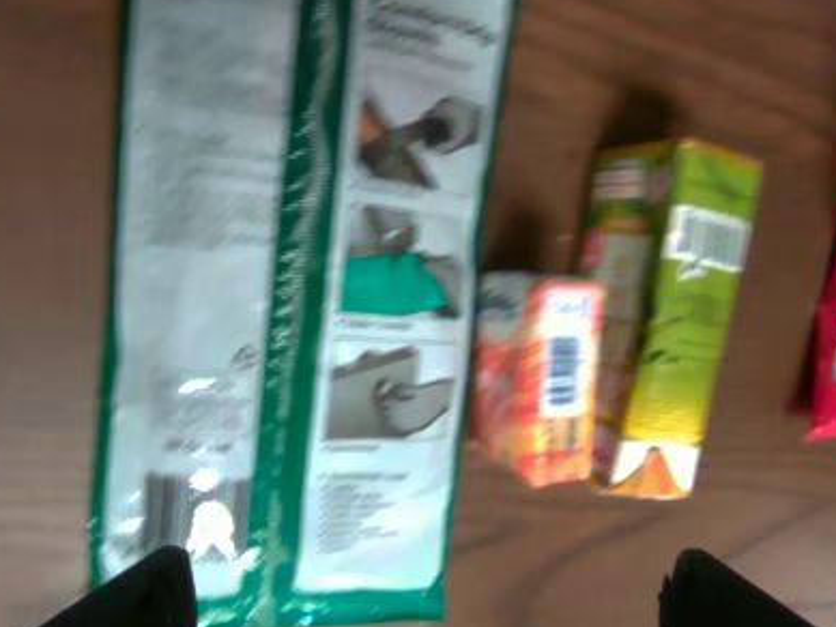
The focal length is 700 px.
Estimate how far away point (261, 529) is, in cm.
25.3
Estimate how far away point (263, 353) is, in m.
0.24
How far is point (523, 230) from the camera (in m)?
0.29
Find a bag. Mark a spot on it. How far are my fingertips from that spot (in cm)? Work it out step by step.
Where the fingertips would meet: pixel (417, 587), depth ≈ 9.5 cm
Bag: pixel (316, 59), depth ≈ 23.9 cm
Ahead = object depth − fingertip depth = 23.9 − 9.5 = 14.4 cm
Right of the fingertips ≈ -3.6 cm
Down from the fingertips ≈ -13.0 cm
Distance = √(ahead² + right² + down²) = √(14.4² + (-3.6)² + (-13.0)²) = 19.7 cm
